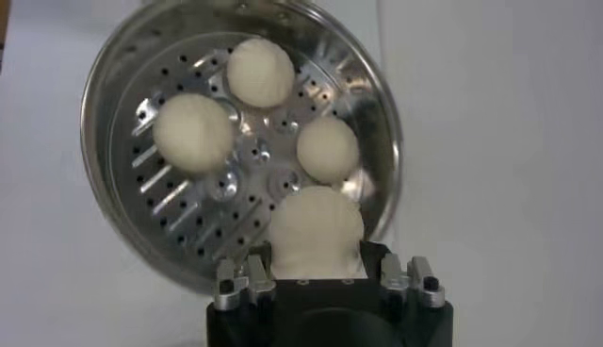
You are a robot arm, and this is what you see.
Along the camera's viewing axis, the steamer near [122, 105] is 30.0 centimeters out.
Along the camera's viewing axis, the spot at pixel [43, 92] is 40.9 centimeters out.
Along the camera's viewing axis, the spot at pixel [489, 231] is 51.2 centimeters out.
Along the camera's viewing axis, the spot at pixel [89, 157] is 22.5 centimeters out.
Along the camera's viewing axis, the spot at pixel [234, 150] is 34.0 centimeters out.
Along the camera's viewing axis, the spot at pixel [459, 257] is 48.1 centimeters out.
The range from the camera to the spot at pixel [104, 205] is 22.3 centimeters.
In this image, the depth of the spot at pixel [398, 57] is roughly 60.2 centimeters.
